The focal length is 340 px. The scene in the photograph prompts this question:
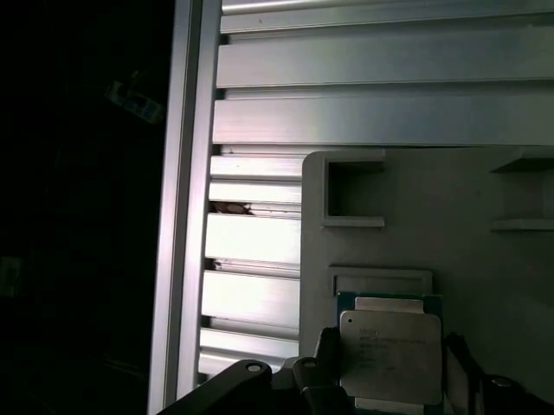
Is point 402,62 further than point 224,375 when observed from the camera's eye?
Yes

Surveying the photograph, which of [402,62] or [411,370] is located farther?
[402,62]

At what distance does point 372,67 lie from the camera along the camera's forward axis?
0.183m

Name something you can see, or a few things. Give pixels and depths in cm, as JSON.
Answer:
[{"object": "cpu", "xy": [389, 350], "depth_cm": 11.8}, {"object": "three-walled pocket", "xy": [353, 192], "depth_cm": 16.8}]

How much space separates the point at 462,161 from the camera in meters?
0.155

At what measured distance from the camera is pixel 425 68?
0.574 ft

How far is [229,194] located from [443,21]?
0.144 metres

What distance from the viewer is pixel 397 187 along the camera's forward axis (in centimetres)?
16.2

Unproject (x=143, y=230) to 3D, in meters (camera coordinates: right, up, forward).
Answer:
(-0.419, -0.052, 1.083)

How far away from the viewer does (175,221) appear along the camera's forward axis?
20.3 cm

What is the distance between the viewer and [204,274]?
0.202m

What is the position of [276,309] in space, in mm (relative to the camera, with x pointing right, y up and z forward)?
(0, -54, 193)

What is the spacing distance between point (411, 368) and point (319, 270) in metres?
0.063

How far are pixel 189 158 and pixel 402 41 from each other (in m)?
0.134

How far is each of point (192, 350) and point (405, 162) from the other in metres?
0.156

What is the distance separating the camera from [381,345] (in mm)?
119

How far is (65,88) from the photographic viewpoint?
48.08 inches

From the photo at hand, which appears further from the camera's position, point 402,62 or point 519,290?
point 402,62
